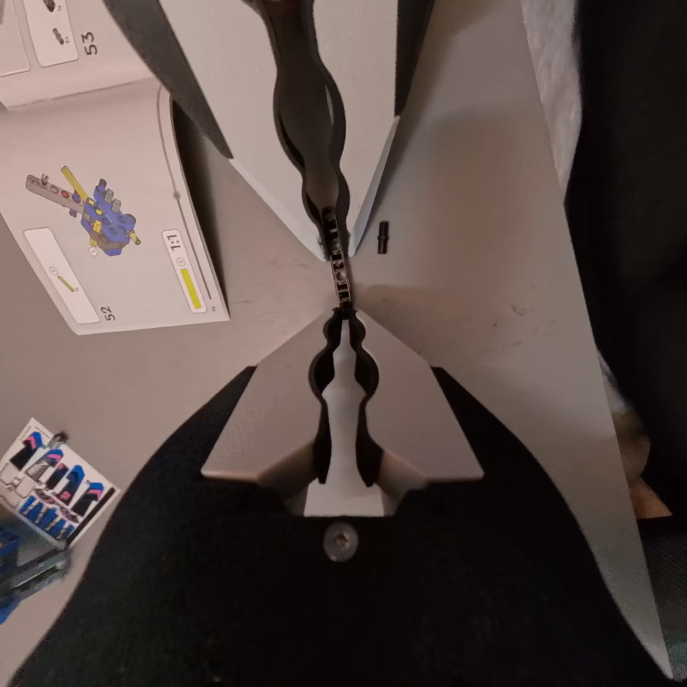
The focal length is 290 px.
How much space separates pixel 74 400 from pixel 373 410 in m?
0.224

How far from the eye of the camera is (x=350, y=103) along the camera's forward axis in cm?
9.9

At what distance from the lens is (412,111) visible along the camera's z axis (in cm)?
14.3

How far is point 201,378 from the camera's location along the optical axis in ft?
0.605

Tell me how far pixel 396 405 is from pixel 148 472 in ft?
0.206

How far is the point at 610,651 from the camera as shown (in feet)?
0.135

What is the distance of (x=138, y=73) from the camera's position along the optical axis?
0.486 ft

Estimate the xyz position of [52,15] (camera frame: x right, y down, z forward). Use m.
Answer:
(-0.146, -0.164, 0.144)

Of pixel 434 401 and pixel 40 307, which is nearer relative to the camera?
pixel 434 401

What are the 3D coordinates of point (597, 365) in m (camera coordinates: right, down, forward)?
(0.140, 0.012, 0.159)

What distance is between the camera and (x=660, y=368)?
0.528 feet

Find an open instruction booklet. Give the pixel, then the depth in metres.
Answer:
[111, 241], 0.156 metres

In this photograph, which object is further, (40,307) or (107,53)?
(40,307)

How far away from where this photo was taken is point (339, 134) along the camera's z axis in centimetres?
11.1

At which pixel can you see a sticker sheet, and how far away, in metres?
[52, 483], 0.213 metres

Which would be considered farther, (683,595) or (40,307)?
(683,595)

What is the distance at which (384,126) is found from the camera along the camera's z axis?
0.105 meters

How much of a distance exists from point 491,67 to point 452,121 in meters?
0.027
